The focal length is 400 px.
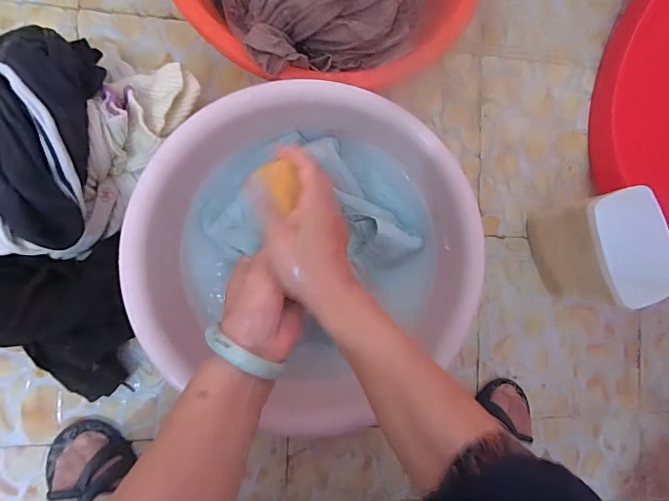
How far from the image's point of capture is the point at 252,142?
19.60 inches

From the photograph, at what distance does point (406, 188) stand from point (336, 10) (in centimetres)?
22.1

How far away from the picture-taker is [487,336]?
2.015ft

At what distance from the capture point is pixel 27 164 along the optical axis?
426mm

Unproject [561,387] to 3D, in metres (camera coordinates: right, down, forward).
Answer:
(0.372, 0.224, 0.613)

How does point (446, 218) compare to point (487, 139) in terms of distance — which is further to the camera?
point (487, 139)

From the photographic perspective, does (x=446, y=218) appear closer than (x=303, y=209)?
No

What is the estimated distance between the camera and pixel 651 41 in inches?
30.21

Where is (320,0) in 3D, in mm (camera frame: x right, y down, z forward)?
(-13, -276, 443)

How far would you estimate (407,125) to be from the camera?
474 mm

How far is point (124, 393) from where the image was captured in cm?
58.6

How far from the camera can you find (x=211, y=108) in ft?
1.458

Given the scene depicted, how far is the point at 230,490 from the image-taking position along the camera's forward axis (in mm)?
308

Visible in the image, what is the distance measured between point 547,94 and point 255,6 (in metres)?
0.468

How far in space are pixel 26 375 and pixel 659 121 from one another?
1.201 meters

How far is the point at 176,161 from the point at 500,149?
479mm

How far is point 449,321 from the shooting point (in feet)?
1.573

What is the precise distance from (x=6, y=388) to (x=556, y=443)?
2.610ft

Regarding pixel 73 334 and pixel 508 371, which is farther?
pixel 508 371

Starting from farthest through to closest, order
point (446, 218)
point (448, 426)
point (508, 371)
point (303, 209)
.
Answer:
point (508, 371) > point (446, 218) > point (303, 209) > point (448, 426)

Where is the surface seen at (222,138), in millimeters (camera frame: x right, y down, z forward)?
(-124, -127, 468)

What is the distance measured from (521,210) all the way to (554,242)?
82mm

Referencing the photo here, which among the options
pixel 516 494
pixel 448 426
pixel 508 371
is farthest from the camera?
pixel 508 371
